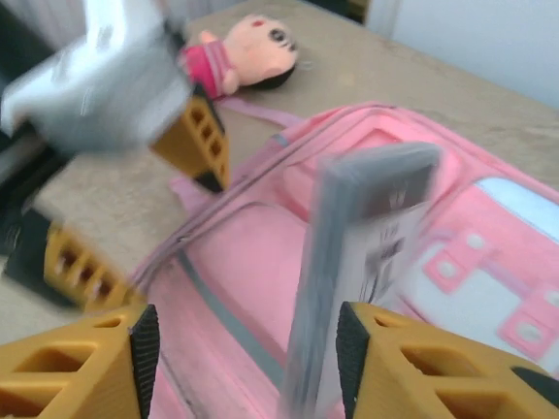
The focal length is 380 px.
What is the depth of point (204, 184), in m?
0.248
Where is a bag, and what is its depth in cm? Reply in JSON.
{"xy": [221, 280], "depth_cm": 27.0}
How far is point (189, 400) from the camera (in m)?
0.227
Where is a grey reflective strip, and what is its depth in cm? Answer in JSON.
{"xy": [266, 363], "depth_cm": 22.9}
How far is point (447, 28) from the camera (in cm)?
64.2
